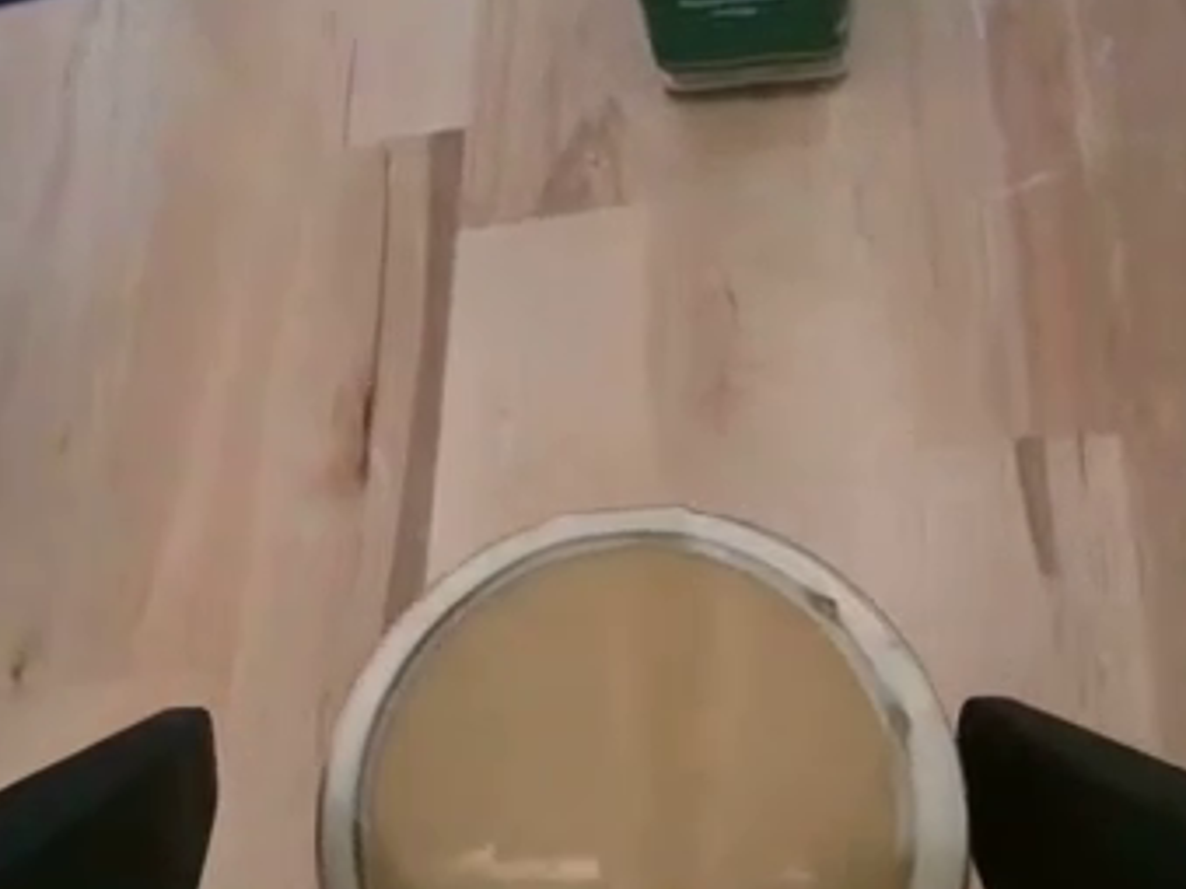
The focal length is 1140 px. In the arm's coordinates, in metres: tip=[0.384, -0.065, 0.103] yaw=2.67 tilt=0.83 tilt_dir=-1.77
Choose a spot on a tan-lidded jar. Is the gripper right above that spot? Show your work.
Tan-lidded jar: pixel (641, 799)
Going straight down, the gripper lands at: (596, 764)
Gap right in the picture ≈ 0.006 m
Gap up in the picture ≈ -0.007 m
Picture right, in the arm's axes = (cos(yaw), sin(yaw)) = (cos(2.67), sin(2.67)) = (-0.891, 0.454)
Picture up, in the arm's axes = (-sin(yaw), cos(yaw)) = (-0.454, -0.891)
Move = gap right × picture right + gap up × picture up = 0.006 × (-0.891, 0.454) + (-0.007) × (-0.454, -0.891) = (-0.002, 0.009) m
Goal = tip + move = (0.384, -0.065) + (-0.002, 0.009) = (0.382, -0.056) m
Length of the move = √((-0.002)² + 0.009²) = 0.009 m
Lined up (within 0.02 m)? 0.009 < 0.02, so yes
